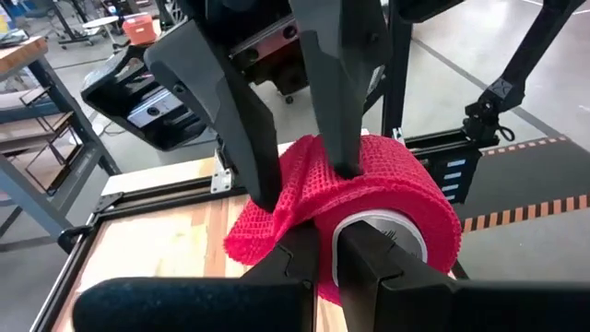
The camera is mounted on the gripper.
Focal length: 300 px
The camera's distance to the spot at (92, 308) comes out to 3 cm.
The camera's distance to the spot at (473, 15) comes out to 377 cm.
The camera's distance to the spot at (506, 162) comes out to 171 cm.
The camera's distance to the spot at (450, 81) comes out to 257 cm.
